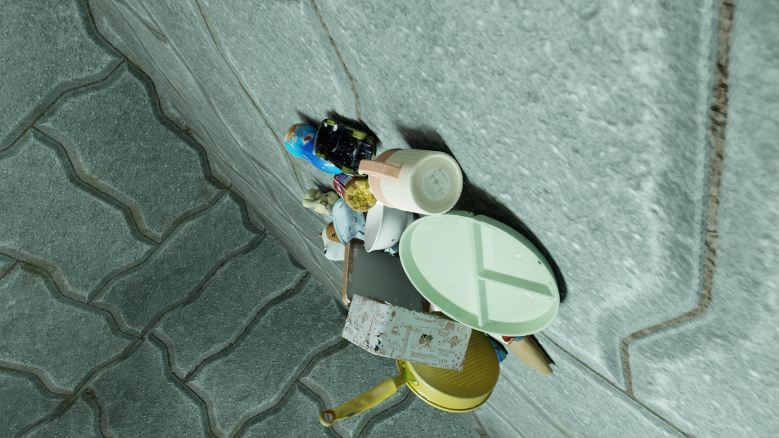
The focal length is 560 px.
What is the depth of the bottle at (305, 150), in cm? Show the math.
Endpoints: (284, 139), (342, 171)
Physical size ≈ 11.8 cm
Size in pixels = √((342 - 284)² + (171 - 139)²) = 66 px
Distance = focal length × physical size / size in pixels = 560 × 11.8 / 66 = 100.1 cm
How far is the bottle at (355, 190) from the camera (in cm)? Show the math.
Endpoints: (335, 174), (367, 211)
Physical size ≈ 8.7 cm
Size in pixels = √((367 - 335)² + (211 - 174)²) = 49 px
Distance = focal length × physical size / size in pixels = 560 × 8.7 / 49 = 99.4 cm
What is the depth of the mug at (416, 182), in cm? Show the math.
Endpoints: (358, 170), (463, 180)
Physical size ≈ 13.4 cm
Size in pixels = √((463 - 358)² + (180 - 170)²) = 105 px
Distance = focal length × physical size / size in pixels = 560 × 13.4 / 105 = 71.5 cm
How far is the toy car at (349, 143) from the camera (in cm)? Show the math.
Endpoints: (316, 135), (374, 157)
Physical size ≈ 9.9 cm
Size in pixels = √((374 - 316)² + (157 - 135)²) = 62 px
Distance = focal length × physical size / size in pixels = 560 × 9.9 / 62 = 89.4 cm
